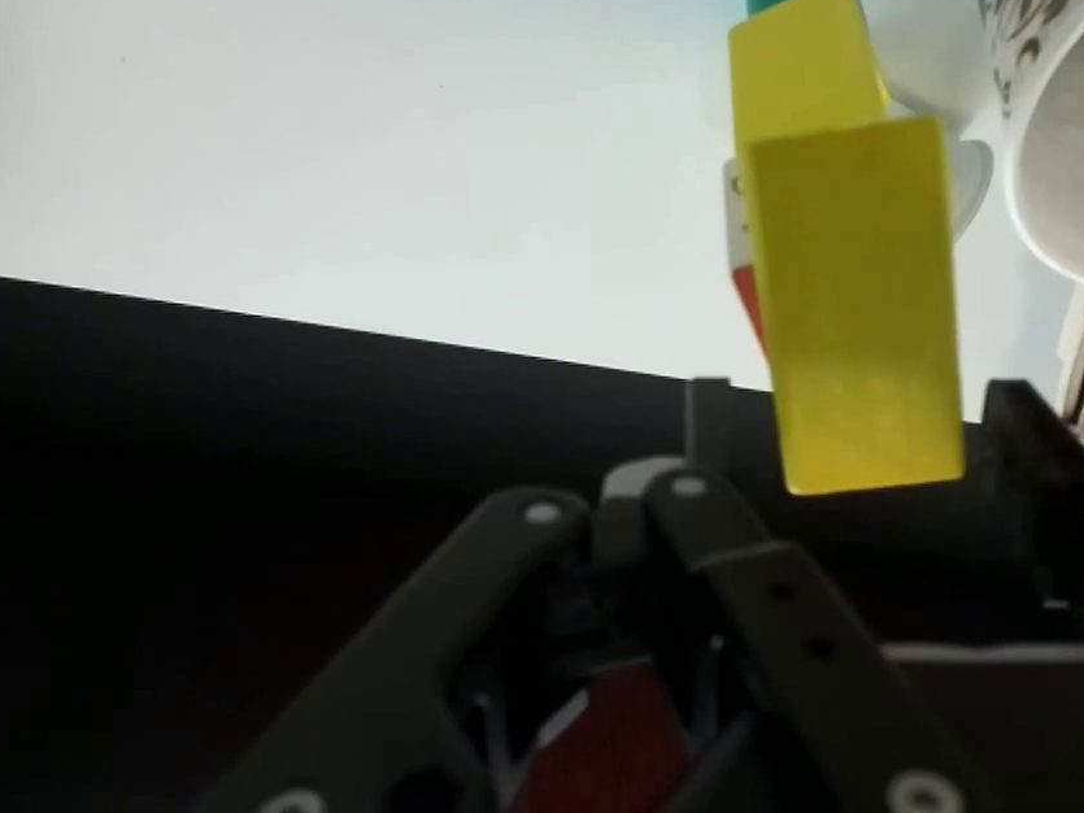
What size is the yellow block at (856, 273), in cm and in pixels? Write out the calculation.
Physical span ≈ 5.8 cm
Edges: (841, 130), (881, 488)
Span in the image = √((881 − 841)² + (488 − 130)²) = 360 px
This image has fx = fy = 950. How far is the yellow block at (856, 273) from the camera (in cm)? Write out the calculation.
Distance from the camera = focal length × physical span ÷ span in the image = 950 × 5.8 ÷ 360 = 15.3 cm
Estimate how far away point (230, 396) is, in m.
0.724
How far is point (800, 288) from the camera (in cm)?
14.4
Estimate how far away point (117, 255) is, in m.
0.350
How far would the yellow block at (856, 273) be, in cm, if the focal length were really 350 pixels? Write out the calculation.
Distance from the camera = focal length × physical span ÷ span in the image = 350 × 5.8 ÷ 360 = 5.6 cm
